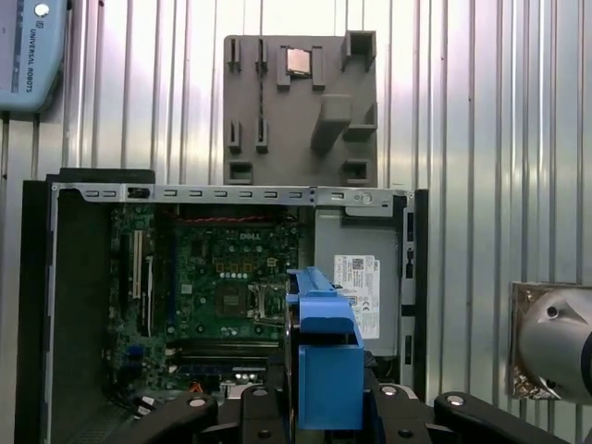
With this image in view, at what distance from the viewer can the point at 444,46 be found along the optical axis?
518 mm

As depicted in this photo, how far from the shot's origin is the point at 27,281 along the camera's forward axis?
316mm

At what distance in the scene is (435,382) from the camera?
50.3 centimetres

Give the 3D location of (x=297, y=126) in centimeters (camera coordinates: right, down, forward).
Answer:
(0.5, -13.5, 49.6)

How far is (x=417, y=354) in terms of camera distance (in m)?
0.331

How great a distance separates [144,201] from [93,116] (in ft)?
0.847

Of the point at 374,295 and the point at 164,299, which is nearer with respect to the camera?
the point at 374,295

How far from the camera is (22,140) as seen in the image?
0.492 metres

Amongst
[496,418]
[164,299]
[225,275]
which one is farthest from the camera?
[225,275]

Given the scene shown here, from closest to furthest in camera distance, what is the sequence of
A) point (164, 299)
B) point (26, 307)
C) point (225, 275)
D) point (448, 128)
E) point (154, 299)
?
point (26, 307)
point (154, 299)
point (164, 299)
point (225, 275)
point (448, 128)

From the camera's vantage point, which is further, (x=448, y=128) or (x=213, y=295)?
(x=448, y=128)

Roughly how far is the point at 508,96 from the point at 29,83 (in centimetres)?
64.1

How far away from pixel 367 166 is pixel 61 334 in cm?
37.7

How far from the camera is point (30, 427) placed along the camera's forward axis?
31.3cm

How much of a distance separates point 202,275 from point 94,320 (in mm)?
133

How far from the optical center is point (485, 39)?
518 mm

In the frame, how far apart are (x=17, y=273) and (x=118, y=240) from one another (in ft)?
0.499

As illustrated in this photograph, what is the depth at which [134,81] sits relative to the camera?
49.8cm

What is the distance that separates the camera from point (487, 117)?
515 millimetres

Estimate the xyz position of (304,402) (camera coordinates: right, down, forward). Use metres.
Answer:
(0.003, 0.056, 0.115)

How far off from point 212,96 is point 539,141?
0.466 meters

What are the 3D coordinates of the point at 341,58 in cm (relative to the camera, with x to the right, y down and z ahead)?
(6.5, -22.9, 49.9)

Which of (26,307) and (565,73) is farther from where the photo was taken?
(565,73)
